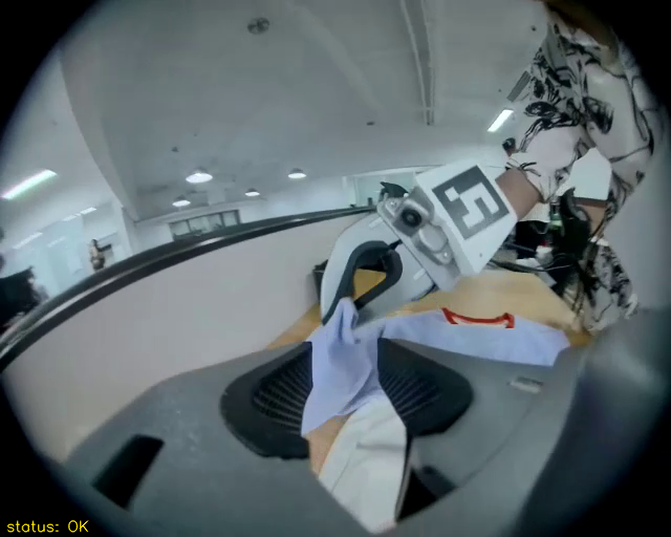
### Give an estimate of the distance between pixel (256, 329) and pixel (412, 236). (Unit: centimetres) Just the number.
33.9

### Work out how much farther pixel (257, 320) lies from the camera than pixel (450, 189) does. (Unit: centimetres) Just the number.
20.1

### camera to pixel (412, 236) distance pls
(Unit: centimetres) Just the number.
13.2

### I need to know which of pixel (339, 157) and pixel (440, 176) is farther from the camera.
pixel (339, 157)

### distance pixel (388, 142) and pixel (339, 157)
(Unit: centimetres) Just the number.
161.0

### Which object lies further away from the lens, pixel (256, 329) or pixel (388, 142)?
pixel (388, 142)

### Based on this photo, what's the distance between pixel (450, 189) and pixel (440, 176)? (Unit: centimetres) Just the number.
1.3

